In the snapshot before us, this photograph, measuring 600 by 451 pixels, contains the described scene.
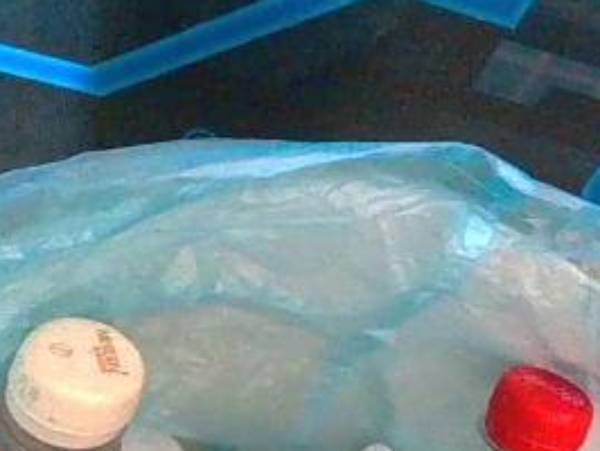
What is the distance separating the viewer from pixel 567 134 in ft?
1.428

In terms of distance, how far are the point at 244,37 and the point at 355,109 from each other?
0.067m

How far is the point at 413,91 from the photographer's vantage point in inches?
16.52

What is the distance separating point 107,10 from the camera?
39.3cm

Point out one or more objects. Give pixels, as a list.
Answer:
- cream cap [73,388]
- red cap [540,416]

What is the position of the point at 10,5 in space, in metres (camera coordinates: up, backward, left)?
(0.095, -0.394, 0.125)

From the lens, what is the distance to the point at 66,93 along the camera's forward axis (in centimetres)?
43.6

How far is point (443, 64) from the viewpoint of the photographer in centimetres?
40.6

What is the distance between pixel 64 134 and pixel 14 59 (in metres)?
0.051

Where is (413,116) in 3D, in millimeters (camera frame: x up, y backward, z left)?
(54, -434, -57)

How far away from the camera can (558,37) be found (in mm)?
387

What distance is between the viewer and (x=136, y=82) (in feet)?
1.399

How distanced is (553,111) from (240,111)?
0.506ft

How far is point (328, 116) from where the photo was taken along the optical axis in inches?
17.24
